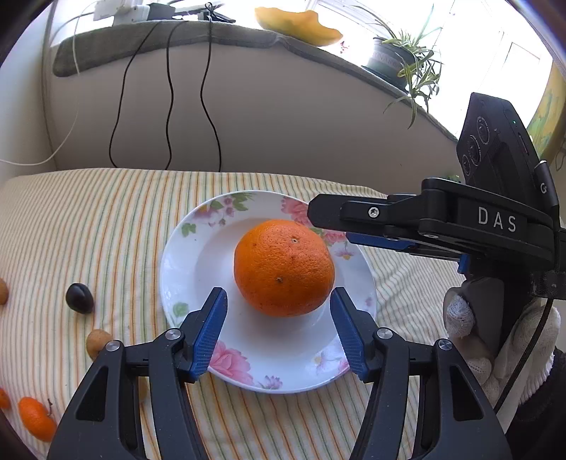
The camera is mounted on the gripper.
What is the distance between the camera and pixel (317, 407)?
Around 13 centimeters.
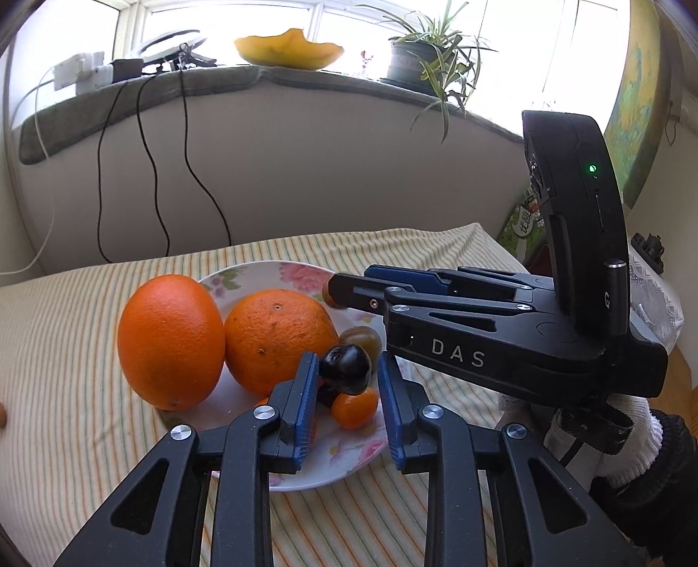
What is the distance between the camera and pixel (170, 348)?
Around 10 centimeters.
